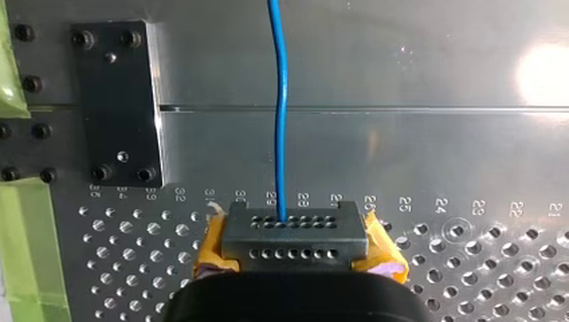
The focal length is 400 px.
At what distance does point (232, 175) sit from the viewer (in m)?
0.251

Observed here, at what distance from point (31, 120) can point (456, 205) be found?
0.887 feet

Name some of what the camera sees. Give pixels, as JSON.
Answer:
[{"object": "blue cable", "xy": [281, 121]}]

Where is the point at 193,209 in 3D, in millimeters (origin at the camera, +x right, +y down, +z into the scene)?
(-60, 24, 262)

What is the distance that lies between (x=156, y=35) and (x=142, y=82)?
0.093 ft

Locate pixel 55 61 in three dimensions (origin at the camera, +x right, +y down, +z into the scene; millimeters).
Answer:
(-142, -69, 250)

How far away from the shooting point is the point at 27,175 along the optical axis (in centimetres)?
27.5

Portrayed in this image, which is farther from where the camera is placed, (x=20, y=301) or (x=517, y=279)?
(x=20, y=301)

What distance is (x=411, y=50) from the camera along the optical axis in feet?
0.703

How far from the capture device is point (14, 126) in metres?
0.267

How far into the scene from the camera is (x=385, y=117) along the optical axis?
226mm

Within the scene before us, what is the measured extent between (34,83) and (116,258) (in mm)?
125

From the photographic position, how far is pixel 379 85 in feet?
0.727

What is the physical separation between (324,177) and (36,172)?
0.635ft

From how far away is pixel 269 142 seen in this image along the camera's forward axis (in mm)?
241

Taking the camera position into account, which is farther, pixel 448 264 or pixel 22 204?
pixel 22 204

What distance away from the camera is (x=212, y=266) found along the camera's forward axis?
110 mm

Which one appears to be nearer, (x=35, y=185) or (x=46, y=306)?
(x=35, y=185)
